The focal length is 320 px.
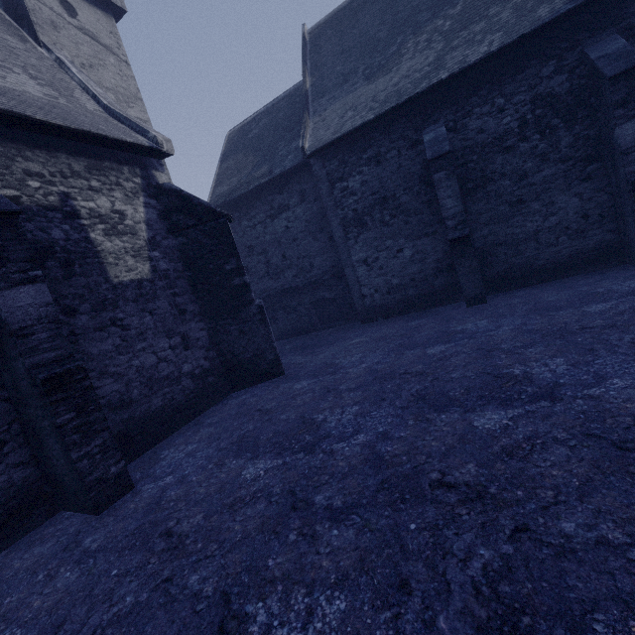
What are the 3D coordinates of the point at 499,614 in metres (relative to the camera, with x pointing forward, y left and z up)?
(2.03, -1.16, -1.90)

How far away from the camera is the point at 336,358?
9.28 metres

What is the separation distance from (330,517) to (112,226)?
7.53 meters

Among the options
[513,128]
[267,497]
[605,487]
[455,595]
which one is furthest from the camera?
[513,128]

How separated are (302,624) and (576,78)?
13.0 metres

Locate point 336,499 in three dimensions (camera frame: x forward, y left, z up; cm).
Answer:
(354, -22, -203)

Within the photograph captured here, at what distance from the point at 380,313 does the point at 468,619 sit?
36.1 ft

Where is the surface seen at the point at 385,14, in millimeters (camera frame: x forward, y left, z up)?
(12234, -2619, 11680)

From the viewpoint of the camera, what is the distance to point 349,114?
1154cm

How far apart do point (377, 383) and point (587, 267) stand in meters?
8.17

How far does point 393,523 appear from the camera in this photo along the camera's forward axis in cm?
298

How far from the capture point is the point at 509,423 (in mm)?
3869

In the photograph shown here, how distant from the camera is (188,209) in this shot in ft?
28.2

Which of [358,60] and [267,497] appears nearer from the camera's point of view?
[267,497]

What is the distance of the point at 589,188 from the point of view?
9.15 metres

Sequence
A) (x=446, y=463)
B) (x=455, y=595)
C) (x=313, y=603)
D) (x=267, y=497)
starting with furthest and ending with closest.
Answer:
(x=267, y=497)
(x=446, y=463)
(x=313, y=603)
(x=455, y=595)

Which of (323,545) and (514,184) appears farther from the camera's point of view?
(514,184)

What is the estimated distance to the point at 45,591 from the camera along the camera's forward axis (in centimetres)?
359

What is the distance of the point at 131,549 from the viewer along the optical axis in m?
3.84

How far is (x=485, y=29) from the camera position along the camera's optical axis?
9500mm

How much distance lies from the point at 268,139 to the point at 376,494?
623 inches

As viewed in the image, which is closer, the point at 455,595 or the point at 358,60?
the point at 455,595

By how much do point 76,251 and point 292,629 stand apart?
732 cm
